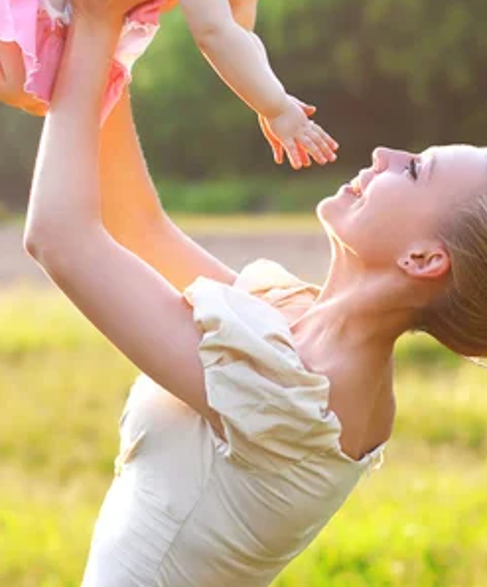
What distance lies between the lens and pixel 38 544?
6.45m

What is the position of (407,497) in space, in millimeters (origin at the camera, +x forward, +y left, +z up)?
(7094, -812, -1013)

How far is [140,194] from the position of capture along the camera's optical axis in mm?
2799

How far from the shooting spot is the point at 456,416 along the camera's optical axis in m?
9.07

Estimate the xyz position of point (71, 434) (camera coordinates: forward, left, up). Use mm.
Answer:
(8903, 1076, -883)

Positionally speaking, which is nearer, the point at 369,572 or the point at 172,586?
the point at 172,586

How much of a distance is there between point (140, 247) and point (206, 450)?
0.57 meters

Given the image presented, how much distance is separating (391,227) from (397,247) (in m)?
0.04

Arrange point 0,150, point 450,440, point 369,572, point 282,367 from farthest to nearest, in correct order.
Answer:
point 0,150 → point 450,440 → point 369,572 → point 282,367

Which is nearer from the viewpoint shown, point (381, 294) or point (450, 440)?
point (381, 294)

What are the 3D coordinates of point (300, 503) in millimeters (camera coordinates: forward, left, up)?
(2413, -97, -355)

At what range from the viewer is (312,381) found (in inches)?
92.2

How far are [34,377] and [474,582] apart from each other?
543 cm

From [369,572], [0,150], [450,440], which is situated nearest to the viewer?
[369,572]

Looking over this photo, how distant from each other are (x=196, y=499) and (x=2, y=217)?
98.0ft

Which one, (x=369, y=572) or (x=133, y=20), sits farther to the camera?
(x=369, y=572)

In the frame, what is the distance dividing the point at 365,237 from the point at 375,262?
49 mm

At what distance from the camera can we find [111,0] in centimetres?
238

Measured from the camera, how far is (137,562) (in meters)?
2.41

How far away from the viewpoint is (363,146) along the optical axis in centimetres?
4159

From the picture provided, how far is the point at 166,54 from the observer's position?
129ft

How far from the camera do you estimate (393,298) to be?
2.45 metres

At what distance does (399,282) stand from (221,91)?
37.4 metres
